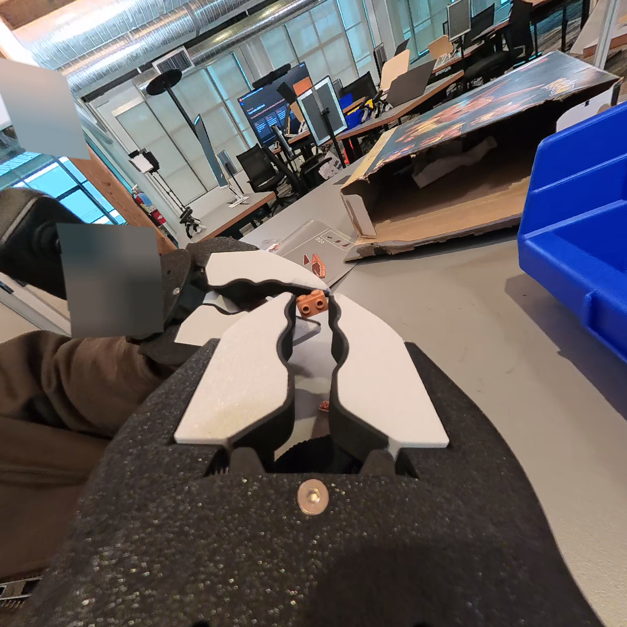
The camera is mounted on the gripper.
Prompt: I want to know how far the point at x=23, y=330 is from the camera.
Response: 236.4 cm

Prompt: is the building booklet near x=315, y=251 nearer to camera compared to the small orange brick near x=311, y=304
Response: No

Prompt: Between the torn cardboard box near x=441, y=203 and the blue bin near x=576, y=231, which is at greater depth?
Response: The torn cardboard box

